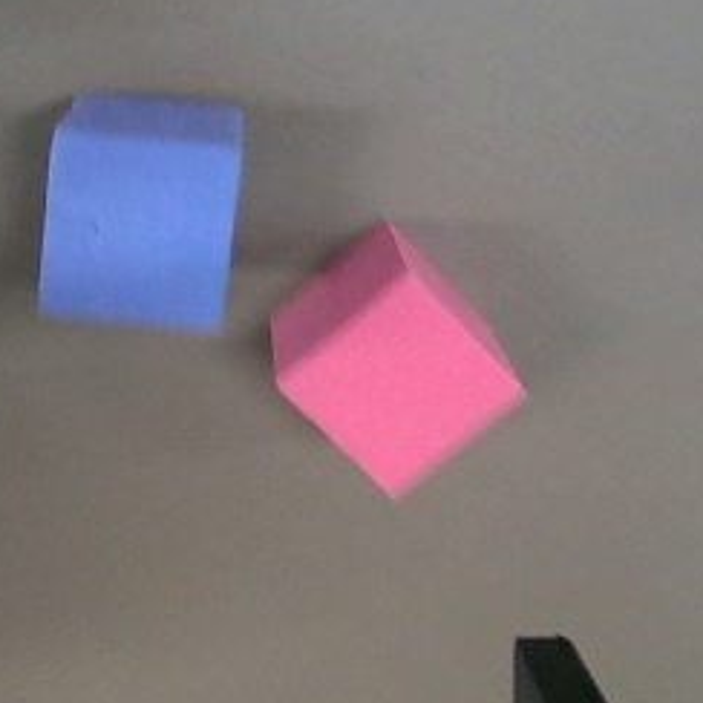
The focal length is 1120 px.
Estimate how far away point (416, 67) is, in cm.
39.3
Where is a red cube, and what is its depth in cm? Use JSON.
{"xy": [393, 358], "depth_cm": 36.8}
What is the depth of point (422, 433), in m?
0.377
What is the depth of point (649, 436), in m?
0.445
